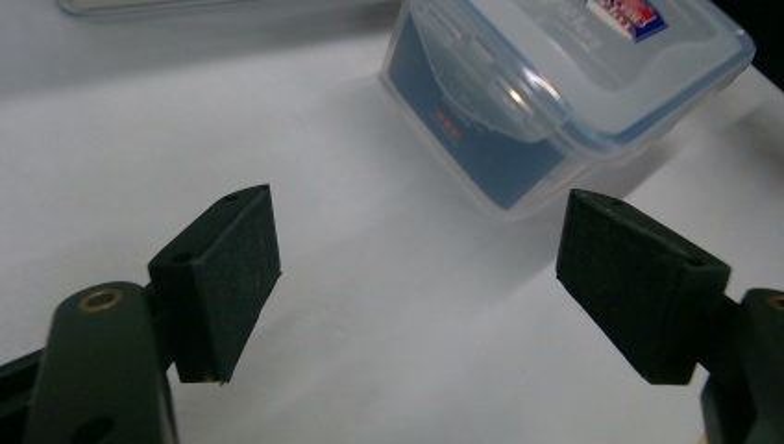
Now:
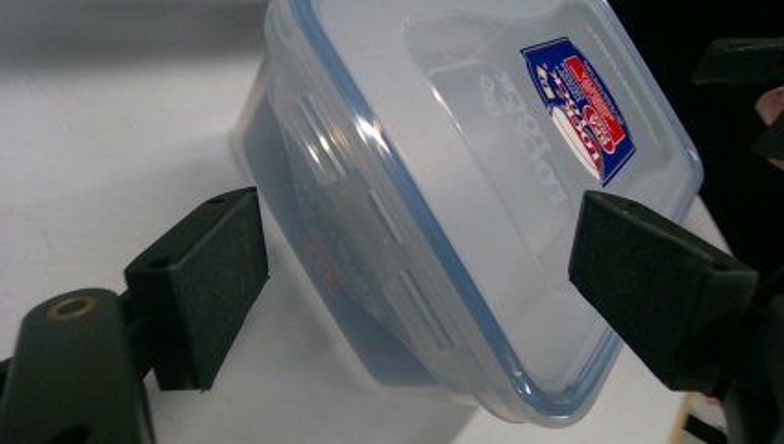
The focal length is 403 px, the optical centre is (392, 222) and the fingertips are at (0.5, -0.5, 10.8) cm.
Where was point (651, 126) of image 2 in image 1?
[688, 13]
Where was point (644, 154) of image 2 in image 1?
[679, 29]
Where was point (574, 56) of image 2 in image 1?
out of view
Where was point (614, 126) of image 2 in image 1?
[645, 11]
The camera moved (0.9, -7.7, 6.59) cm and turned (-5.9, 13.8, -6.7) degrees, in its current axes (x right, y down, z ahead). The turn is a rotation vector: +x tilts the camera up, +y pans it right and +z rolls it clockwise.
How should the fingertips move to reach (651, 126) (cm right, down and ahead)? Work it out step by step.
Same point in image 1: (688, 13)
Lens distortion: small
Without the rotation = (688, 13) rotated by (5.9, -13.8, 6.7) degrees = (591, 20)
Shift in y = 20 - 126 = -106 px
Pixels from centre = 20 - 222 = -202 px
Depth = (focal length × move down - pixels from centre × move ahead) / shift = (403 × (-7.7) - (-202) × 6.59) / (-106) = (-3103.1 - (-1331.18)) / (-106) = -1771.92 / (-106) = 16.7 cm
Right of the camera ≈ 10.9 cm
Down from the camera ≈ -4.0 cm
From the fingertips = (right, down, depth) - fingertips = (10.9, -4.0, 16.7) - (0.5, -0.5, 10.8) = (10.4, -3.5, 5.9) cm
Between the fingers? no
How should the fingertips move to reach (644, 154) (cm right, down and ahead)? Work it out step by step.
Same point in image 1: (679, 29)
Lens distortion: small
Without the rotation = (679, 29) rotated by (5.9, -13.8, 6.7) degrees = (582, 33)
Shift in y = 33 - 154 = -121 px
Pixels from centre = 33 - 222 = -189 px
Depth = (focal length × move down - pixels from centre × move ahead) / shift = (403 × (-7.7) - (-189) × 6.59) / (-121) = (-3103.1 - (-1245.51)) / (-121) = -1857.59 / (-121) = 15.4 cm
Right of the camera = (x - centre x) × depth / focal length = (644 - 392) × 15.4 / 403 = 9.6 cm
Down from the camera = (y - centre y) × depth / focal length = (154 - 222) × 15.4 / 403 = -2.6 cm
From the fingertips = (right, down, depth) - fingertips = (9.6, -2.6, 15.4) - (0.5, -0.5, 10.8) = (9.1, -2.1, 4.6) cm
Between the fingers? no
